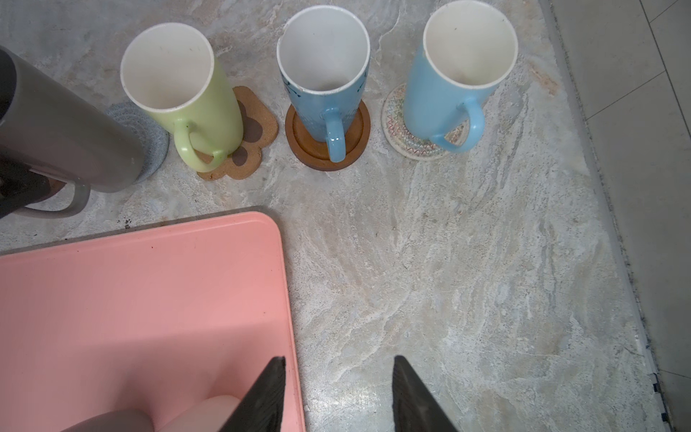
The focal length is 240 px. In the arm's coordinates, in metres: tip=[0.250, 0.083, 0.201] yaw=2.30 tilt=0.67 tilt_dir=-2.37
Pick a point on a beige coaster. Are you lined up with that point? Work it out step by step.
Beige coaster: at (260, 123)
Going straight down, the gripper lands at: (336, 314)
Offset right in the image ≈ -0.098 m
Offset up in the image ≈ 0.225 m
Image right, in the arm's axes = (cos(yaw), sin(yaw)) = (cos(2.30), sin(2.30)) = (-0.666, 0.746)
Image up, in the arm's axes = (-sin(yaw), cos(yaw)) = (-0.746, -0.666)
Move = offset right * image right + offset up * image up = -0.098 * (-0.666, 0.746) + 0.225 * (-0.746, -0.666) = (-0.103, -0.223) m
Target = tip + move = (0.250, 0.083) + (-0.103, -0.223) = (0.147, -0.140) m
Distance to move = sqrt((-0.103)^2 + (-0.223)^2) = 0.246 m
Lined up (within 0.02 m)? 0.246 >= 0.02, so no
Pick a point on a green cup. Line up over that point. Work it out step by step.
Green cup: at (174, 80)
Going straight down, the gripper lands at: (336, 314)
Offset right in the image ≈ -0.164 m
Offset up in the image ≈ 0.227 m
Image right, in the arm's axes = (cos(yaw), sin(yaw)) = (cos(2.30), sin(2.30)) = (-0.666, 0.746)
Image up, in the arm's axes = (-sin(yaw), cos(yaw)) = (-0.746, -0.666)
Move = offset right * image right + offset up * image up = -0.164 * (-0.666, 0.746) + 0.227 * (-0.746, -0.666) = (-0.060, -0.274) m
Target = tip + move = (0.250, 0.083) + (-0.060, -0.274) = (0.190, -0.191) m
Distance to move = sqrt((-0.060)^2 + (-0.274)^2) = 0.280 m
Already lined up (within 0.02 m)? 0.280 >= 0.02, so no
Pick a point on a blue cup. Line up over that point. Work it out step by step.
Blue cup: at (466, 56)
Going straight down, the gripper lands at: (336, 314)
Offset right in the image ≈ 0.140 m
Offset up in the image ≈ 0.249 m
Image right, in the arm's axes = (cos(yaw), sin(yaw)) = (cos(2.30), sin(2.30)) = (-0.666, 0.746)
Image up, in the arm's axes = (-sin(yaw), cos(yaw)) = (-0.746, -0.666)
Move = offset right * image right + offset up * image up = 0.140 * (-0.666, 0.746) + 0.249 * (-0.746, -0.666) = (-0.279, -0.061) m
Target = tip + move = (0.250, 0.083) + (-0.279, -0.061) = (-0.029, 0.022) m
Distance to move = sqrt((-0.279)^2 + (-0.061)^2) = 0.286 m
Already lined up (within 0.02 m)? 0.286 >= 0.02, so no
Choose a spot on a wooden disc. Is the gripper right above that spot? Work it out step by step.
Wooden disc: at (310, 150)
Going straight down, the gripper lands at: (336, 314)
Offset right in the image ≈ -0.032 m
Offset up in the image ≈ 0.188 m
Image right, in the arm's axes = (cos(yaw), sin(yaw)) = (cos(2.30), sin(2.30)) = (-0.666, 0.746)
Image up, in the arm's axes = (-sin(yaw), cos(yaw)) = (-0.746, -0.666)
Move = offset right * image right + offset up * image up = -0.032 * (-0.666, 0.746) + 0.188 * (-0.746, -0.666) = (-0.119, -0.149) m
Target = tip + move = (0.250, 0.083) + (-0.119, -0.149) = (0.131, -0.066) m
Distance to move = sqrt((-0.119)^2 + (-0.149)^2) = 0.191 m
Lined up (within 0.02 m)? 0.191 >= 0.02, so no
